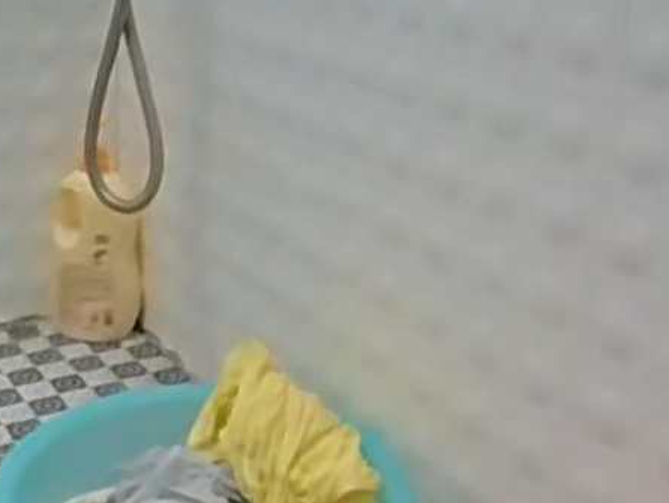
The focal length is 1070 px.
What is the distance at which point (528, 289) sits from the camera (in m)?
0.738

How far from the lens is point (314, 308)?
3.117 ft

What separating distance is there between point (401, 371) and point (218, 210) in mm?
287

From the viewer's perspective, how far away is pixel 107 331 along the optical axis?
4.029 ft

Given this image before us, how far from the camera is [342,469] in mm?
814

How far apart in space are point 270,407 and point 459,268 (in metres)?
0.196

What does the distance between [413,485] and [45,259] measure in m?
0.586

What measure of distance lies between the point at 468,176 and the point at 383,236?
0.381 feet

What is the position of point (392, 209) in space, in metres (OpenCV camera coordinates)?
(0.045, -0.034, 0.841)

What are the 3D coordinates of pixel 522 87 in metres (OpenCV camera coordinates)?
(0.124, -0.109, 0.705)

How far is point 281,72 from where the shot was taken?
92.9cm

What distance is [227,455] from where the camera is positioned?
89.1 centimetres

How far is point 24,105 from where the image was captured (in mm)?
1145

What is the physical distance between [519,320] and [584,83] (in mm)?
179

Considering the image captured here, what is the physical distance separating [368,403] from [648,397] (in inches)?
11.88

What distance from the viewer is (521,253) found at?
2.425 feet

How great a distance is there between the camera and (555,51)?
67.2cm

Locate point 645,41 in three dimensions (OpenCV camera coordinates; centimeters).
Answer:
(18.0, -12.2, 61.6)
